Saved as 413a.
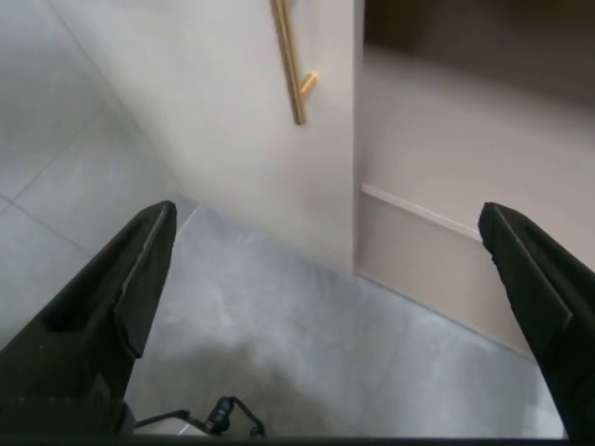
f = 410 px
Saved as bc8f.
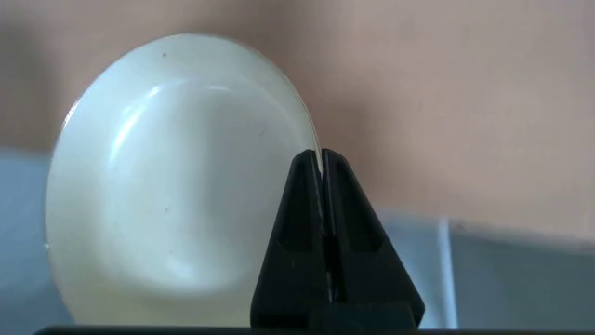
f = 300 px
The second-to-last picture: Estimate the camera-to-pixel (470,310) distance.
70.0cm
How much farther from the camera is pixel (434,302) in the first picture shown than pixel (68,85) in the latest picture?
44.1cm
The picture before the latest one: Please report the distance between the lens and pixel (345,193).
50.7cm
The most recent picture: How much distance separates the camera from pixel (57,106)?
30.0cm
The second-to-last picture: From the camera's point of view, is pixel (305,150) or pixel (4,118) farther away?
pixel (4,118)
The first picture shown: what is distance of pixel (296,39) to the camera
31.6cm
